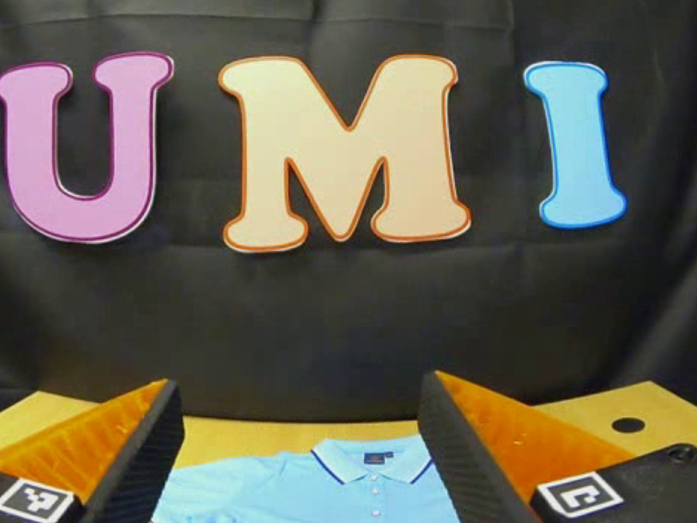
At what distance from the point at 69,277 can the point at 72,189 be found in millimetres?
149

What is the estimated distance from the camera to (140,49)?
0.578m

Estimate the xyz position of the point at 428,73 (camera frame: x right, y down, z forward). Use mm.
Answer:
(120, -297, 618)

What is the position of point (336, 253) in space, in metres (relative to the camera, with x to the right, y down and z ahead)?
(-0.016, -0.012, 0.638)

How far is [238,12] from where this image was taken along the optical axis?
0.592 metres

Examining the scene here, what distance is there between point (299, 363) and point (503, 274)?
12.65 inches

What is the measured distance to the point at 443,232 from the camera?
643 millimetres

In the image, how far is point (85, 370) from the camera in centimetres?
66.5

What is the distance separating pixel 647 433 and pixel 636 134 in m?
0.517

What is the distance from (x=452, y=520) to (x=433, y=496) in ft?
0.175

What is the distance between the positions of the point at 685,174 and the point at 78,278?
3.274 ft

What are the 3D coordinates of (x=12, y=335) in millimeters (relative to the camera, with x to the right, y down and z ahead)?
(-543, 167, 638)

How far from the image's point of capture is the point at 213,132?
0.602 metres

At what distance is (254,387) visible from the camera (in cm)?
67.6

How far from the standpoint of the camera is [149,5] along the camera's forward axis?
0.576 m

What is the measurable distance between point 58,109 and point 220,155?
273 mm

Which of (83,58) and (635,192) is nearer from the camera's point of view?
(83,58)

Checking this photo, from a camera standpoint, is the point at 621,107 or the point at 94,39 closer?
the point at 94,39

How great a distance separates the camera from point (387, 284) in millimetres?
651

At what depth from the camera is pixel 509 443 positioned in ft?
0.365

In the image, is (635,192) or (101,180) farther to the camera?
(635,192)
